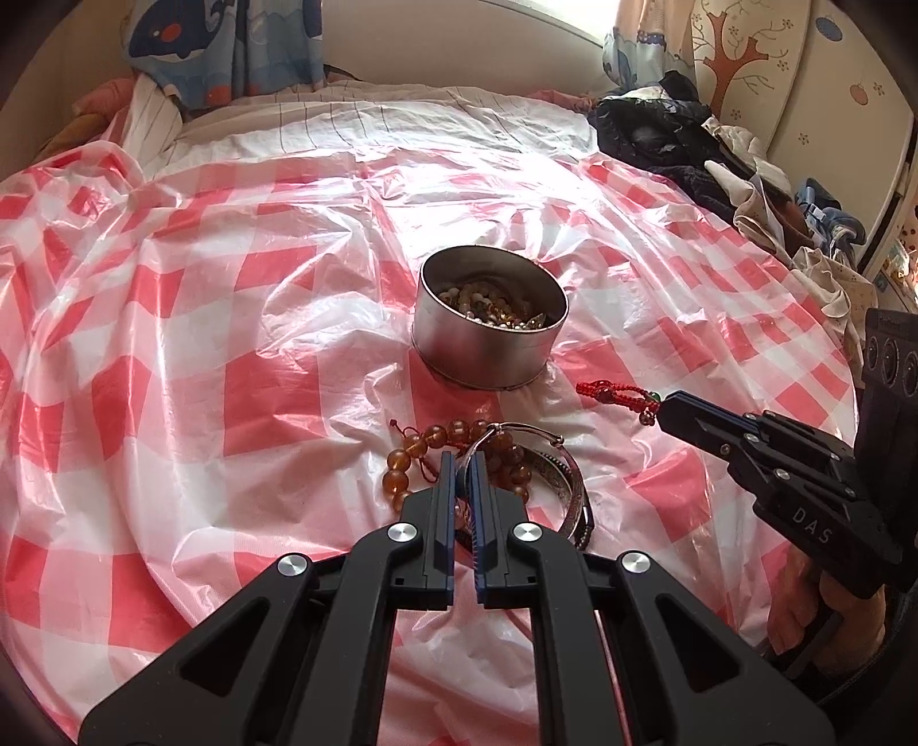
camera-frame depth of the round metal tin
19.8 cm
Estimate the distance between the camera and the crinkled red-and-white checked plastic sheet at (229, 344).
17.6 cm
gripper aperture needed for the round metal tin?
8.9 cm
